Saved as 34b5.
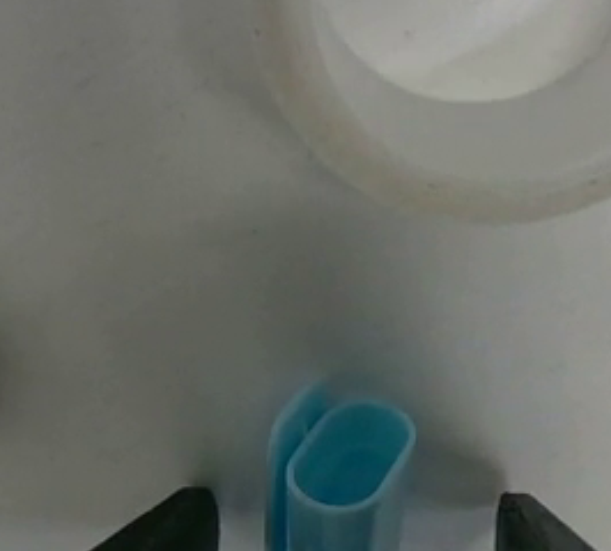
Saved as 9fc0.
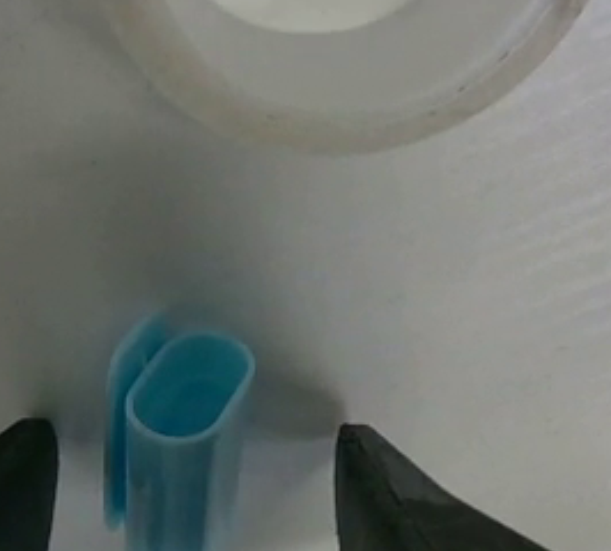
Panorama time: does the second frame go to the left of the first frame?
no
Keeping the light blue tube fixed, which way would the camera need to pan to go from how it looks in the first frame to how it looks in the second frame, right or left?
right
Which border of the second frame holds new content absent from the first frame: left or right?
right
